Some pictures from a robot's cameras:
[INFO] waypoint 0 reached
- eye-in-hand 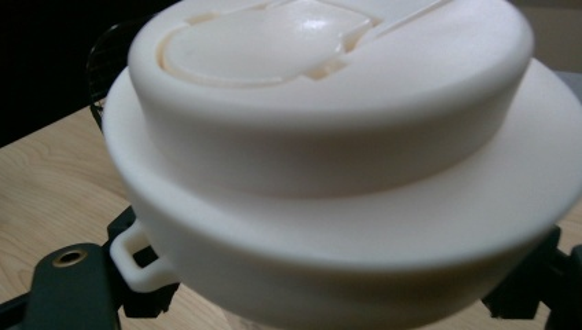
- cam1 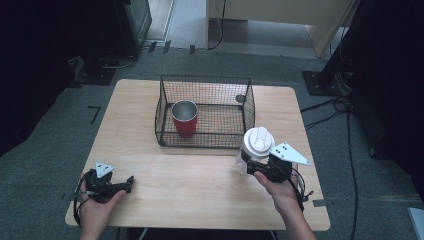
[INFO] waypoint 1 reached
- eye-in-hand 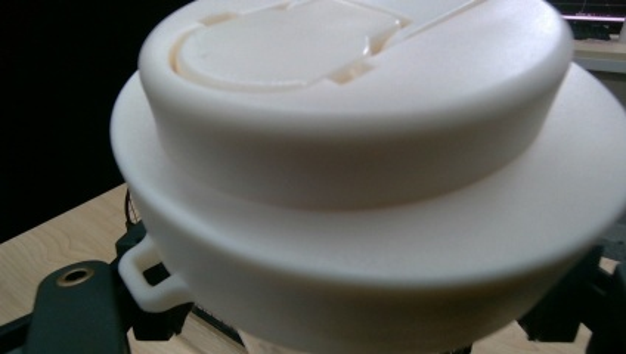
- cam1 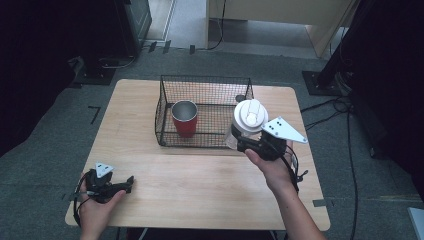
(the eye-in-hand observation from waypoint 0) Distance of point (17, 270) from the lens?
279mm

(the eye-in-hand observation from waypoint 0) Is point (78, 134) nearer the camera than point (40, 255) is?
no

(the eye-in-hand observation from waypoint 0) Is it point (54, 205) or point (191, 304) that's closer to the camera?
point (191, 304)

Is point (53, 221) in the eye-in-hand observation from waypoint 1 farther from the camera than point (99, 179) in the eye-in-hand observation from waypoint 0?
yes

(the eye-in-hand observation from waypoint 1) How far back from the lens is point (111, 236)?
452mm

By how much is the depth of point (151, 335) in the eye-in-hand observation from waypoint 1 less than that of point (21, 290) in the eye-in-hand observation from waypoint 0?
182mm

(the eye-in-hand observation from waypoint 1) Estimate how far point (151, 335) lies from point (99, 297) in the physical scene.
20mm

